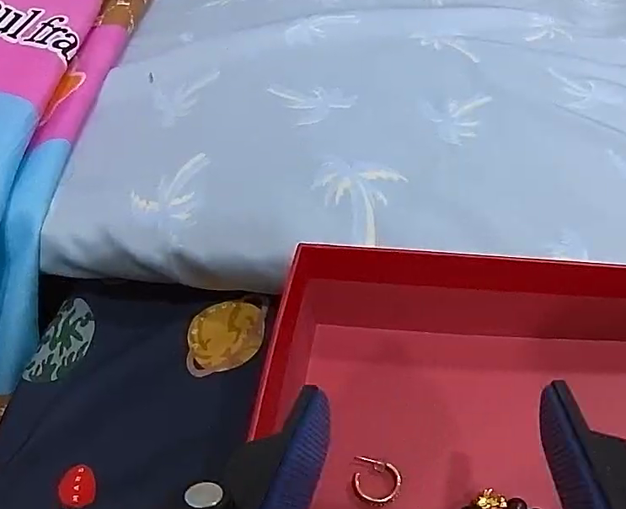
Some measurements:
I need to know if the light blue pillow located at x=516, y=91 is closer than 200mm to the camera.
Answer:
nope
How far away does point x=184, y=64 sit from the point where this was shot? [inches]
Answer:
12.2
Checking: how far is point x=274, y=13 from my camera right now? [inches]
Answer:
13.9
